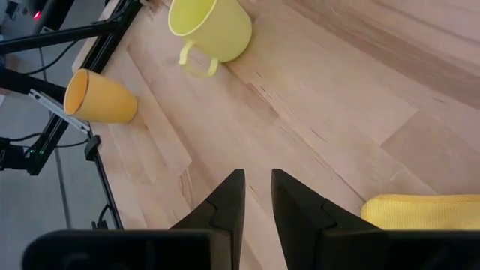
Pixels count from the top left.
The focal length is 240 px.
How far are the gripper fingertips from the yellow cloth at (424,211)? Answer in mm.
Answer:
179 mm
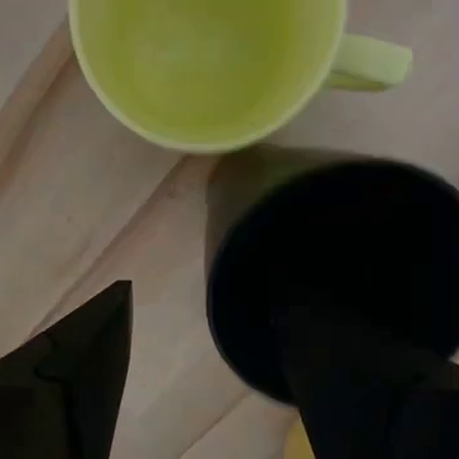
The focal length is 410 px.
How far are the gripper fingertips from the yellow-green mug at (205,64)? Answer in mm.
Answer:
144 mm
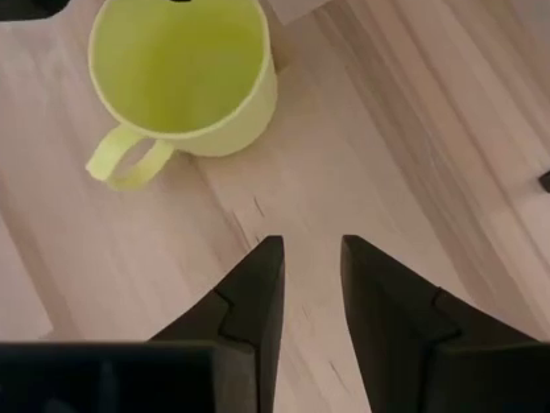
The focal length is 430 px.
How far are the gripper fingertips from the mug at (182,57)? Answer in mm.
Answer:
211 mm
